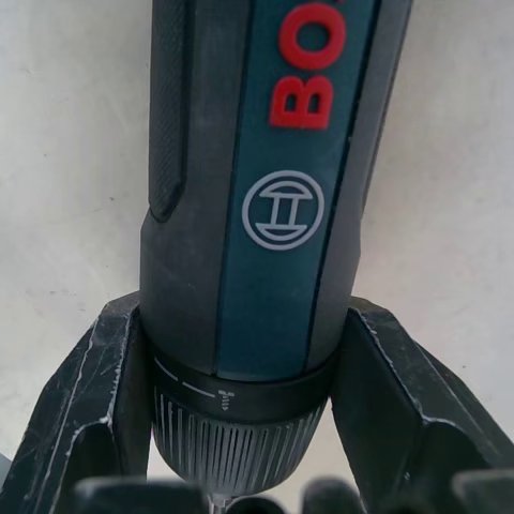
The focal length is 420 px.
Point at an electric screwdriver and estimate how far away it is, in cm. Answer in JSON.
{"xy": [271, 90], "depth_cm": 5.5}
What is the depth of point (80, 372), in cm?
6.7
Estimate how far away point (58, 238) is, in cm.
9.6
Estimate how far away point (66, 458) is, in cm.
5.5
